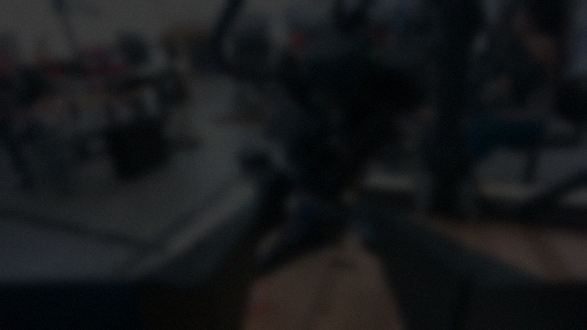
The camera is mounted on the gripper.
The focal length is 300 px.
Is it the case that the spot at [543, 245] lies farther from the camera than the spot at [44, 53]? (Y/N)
N
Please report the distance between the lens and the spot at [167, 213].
2.44 meters
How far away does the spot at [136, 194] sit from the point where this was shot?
2.78 meters
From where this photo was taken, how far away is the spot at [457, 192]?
0.64 meters
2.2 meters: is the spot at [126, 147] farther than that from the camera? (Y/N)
Y
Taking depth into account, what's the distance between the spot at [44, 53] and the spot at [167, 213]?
3.18 meters
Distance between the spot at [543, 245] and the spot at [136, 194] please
2.97 meters
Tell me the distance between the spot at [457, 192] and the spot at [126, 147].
3.07 meters
